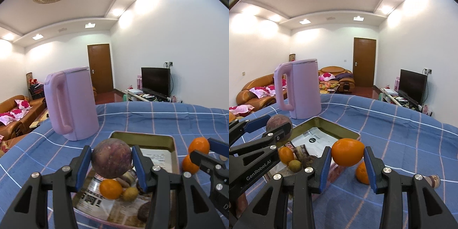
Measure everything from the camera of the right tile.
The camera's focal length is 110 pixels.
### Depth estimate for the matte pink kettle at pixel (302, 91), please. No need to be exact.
The camera is 35 centimetres from the matte pink kettle at pixel (302, 91).

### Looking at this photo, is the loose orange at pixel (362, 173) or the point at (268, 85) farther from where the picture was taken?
Probably the point at (268, 85).

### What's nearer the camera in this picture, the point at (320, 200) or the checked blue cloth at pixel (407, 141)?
It looks like the point at (320, 200) is nearer.

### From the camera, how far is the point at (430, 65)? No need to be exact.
Somewhere near 105 centimetres.

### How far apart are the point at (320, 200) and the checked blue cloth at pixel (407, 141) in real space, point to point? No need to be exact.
Around 27 centimetres, point to point.

